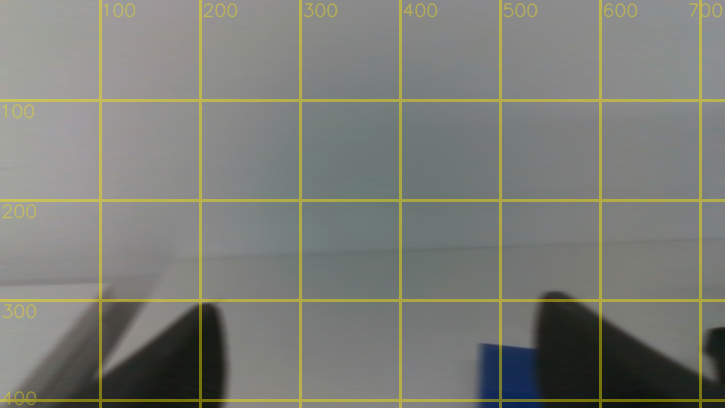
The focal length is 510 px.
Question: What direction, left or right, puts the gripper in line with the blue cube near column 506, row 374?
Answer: Right.

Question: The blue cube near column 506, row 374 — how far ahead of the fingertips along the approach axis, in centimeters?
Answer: 18.8cm.

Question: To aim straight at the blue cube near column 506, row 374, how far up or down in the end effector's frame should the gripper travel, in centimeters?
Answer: Down by 16.3cm.

